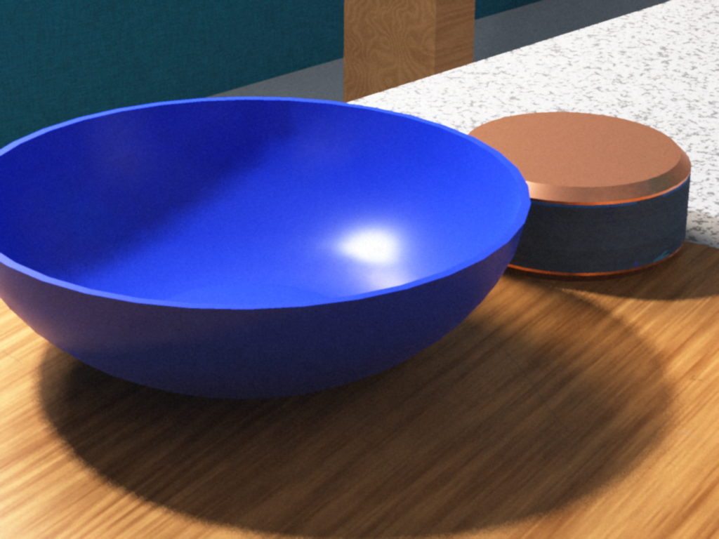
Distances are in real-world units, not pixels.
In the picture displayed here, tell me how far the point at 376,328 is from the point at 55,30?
2960mm

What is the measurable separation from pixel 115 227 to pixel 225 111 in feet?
0.191

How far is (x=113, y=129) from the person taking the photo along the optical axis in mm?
666

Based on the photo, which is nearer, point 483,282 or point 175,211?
point 483,282

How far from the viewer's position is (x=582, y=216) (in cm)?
65.4

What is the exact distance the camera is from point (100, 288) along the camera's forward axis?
637 millimetres

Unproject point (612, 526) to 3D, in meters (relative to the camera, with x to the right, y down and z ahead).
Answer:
(0.068, 0.069, 0.521)

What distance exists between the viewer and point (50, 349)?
0.615m

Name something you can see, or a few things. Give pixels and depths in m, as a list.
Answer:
- bowl [252,240]: 0.671 m

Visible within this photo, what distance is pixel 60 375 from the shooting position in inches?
23.57

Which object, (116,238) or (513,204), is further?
(116,238)

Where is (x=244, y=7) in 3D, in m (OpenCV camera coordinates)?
(-0.220, -0.503, 3.718)

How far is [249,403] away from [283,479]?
47 millimetres

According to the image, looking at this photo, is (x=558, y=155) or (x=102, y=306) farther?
(x=558, y=155)

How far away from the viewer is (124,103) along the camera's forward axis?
357.8 centimetres

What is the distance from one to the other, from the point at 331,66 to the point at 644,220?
3267mm

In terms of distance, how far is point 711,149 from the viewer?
79.1 cm

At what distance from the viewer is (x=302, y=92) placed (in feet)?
12.292
